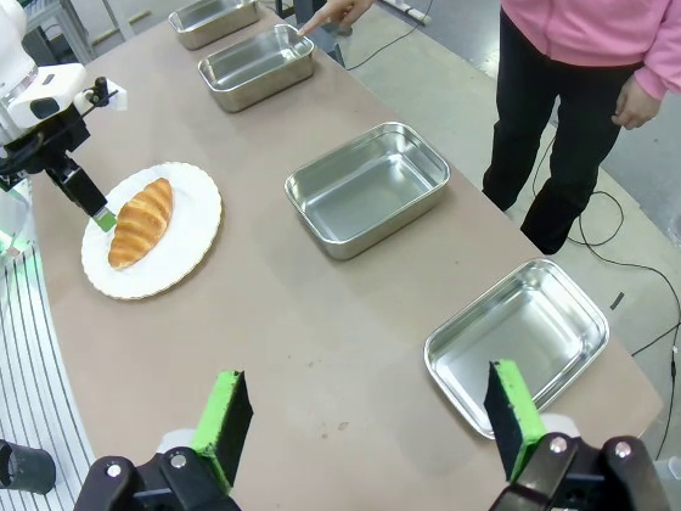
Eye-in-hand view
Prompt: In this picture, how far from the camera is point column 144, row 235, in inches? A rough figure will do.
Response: I'd estimate 22 in.

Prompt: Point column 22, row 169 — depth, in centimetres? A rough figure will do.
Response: It's 39 cm away.

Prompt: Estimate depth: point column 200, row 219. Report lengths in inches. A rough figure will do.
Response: I'd say 23 in.

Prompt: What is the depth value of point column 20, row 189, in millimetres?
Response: Around 816 mm.

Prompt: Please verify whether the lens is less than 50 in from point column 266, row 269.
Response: yes

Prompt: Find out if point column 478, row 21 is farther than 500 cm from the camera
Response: no

